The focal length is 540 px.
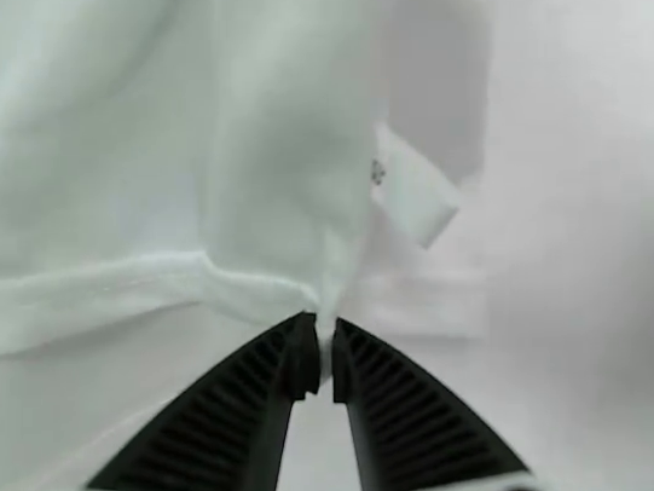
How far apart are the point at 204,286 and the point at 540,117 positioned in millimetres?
109

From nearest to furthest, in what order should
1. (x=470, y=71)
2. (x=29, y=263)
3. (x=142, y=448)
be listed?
(x=142, y=448) → (x=470, y=71) → (x=29, y=263)

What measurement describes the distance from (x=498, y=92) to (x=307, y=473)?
0.142m

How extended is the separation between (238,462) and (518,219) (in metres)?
0.106

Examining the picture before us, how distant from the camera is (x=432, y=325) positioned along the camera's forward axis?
0.170m

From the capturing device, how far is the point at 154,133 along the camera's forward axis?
6.17 inches

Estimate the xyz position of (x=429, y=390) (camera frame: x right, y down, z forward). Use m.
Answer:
(0.019, 0.027, 0.101)

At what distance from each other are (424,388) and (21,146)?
0.414 feet

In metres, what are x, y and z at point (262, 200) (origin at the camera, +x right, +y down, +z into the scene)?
(-0.018, -0.013, 0.156)

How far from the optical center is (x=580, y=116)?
0.144 m

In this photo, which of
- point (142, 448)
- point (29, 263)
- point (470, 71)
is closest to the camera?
point (142, 448)

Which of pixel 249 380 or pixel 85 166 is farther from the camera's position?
pixel 85 166

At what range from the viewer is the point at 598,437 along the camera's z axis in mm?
181

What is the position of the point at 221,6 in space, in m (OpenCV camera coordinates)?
(-0.026, -0.060, 0.141)

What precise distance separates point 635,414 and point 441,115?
11.9cm

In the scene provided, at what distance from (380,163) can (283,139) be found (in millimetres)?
27

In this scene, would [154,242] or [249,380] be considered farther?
[154,242]

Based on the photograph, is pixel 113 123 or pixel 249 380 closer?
pixel 249 380

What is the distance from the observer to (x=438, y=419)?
0.093m

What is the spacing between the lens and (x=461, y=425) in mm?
91

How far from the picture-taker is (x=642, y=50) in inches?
5.37

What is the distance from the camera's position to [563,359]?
17.1cm

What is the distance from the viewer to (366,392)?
10.2 cm
